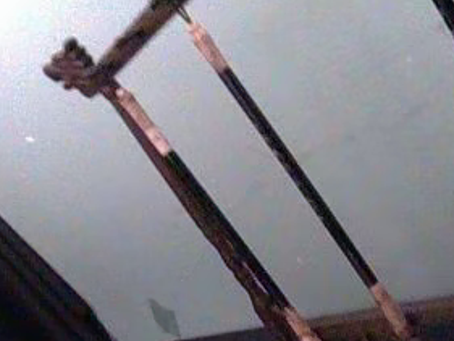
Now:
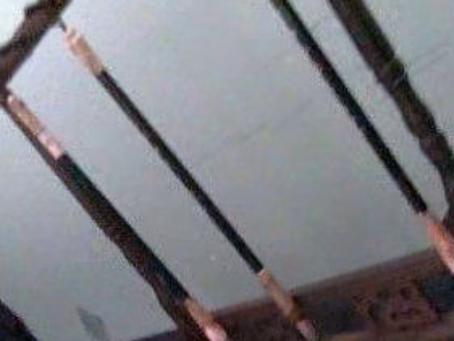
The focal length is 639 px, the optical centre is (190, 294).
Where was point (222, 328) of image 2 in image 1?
[319, 340]
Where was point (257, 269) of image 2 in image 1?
[371, 282]
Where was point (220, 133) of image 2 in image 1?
[324, 135]
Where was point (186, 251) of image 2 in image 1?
[273, 253]
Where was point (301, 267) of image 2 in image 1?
[396, 278]
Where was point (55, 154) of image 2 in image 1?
[161, 150]
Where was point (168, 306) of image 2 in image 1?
[264, 313]
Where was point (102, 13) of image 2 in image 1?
[210, 6]
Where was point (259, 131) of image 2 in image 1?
[366, 135]
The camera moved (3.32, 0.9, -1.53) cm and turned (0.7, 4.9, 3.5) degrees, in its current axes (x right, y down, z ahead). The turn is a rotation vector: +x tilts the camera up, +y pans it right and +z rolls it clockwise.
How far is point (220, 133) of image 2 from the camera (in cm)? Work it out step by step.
In image 1: (324, 135)
Lens distortion: small
Corrected for the turn = (324, 135) rotated by (-0.7, -4.9, -3.5) degrees = (258, 139)
Shift in x = 258 − 220 = 38 px
Pixels from centre = 258 − 190 = 68 px
Depth = (focal length × move right − pixels from centre × move ahead) ÷ shift = (639 × 3.32 − 68 × (-1.53)) ÷ 38 = (2121.48 − (-104.04)) ÷ 38 = 2225.52 ÷ 38 = 58.6 cm
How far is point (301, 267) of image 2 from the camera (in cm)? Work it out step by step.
In image 1: (396, 278)
Lens distortion: small
Corrected for the turn = (396, 278) rotated by (-0.7, -4.9, -3.5) degrees = (336, 275)
Shift in x = 336 − 301 = 35 px
Pixels from centre = 336 − 190 = 146 px
Depth = (focal length × move right − pixels from centre × move ahead) ÷ shift = (639 × 3.32 − 146 × (-1.53)) ÷ 35 = (2121.48 − (-223.38)) ÷ 35 = 2344.86 ÷ 35 = 67.0 cm
